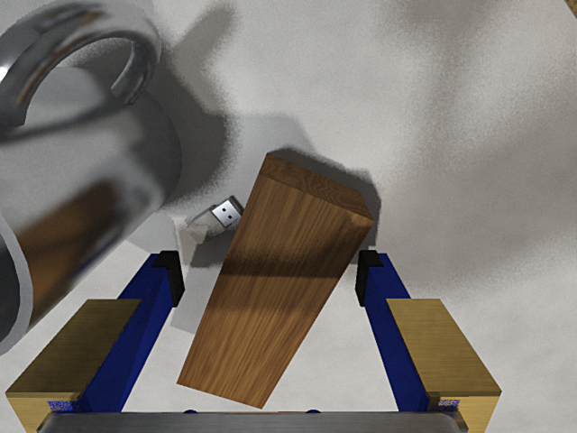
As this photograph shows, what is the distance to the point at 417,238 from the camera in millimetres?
181

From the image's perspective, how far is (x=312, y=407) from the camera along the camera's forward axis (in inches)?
9.70

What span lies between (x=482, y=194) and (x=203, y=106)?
154 mm

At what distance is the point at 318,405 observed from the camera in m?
0.245

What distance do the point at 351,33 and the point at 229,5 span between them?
0.180ft

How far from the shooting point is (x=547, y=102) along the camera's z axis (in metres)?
0.148

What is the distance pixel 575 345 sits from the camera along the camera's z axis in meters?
0.210

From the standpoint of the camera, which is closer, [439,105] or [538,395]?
[439,105]

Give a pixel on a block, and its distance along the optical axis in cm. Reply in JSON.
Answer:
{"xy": [274, 280], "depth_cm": 15.0}

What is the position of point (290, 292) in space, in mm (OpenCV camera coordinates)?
(1, 38, 153)

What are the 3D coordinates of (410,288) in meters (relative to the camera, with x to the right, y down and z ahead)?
(0.077, 0.045, 0.195)

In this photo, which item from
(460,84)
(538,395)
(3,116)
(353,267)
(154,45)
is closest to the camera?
(3,116)

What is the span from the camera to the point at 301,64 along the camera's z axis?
14.4cm

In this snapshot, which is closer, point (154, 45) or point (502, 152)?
point (154, 45)

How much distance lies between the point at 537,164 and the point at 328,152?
4.26 inches

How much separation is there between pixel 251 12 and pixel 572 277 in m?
0.233

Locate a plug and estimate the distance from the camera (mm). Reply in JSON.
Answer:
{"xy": [214, 221], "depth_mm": 171}

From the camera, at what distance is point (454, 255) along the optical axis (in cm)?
18.4

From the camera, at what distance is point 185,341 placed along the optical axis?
22.1cm

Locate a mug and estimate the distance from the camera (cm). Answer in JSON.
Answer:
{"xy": [75, 152], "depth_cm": 9.0}
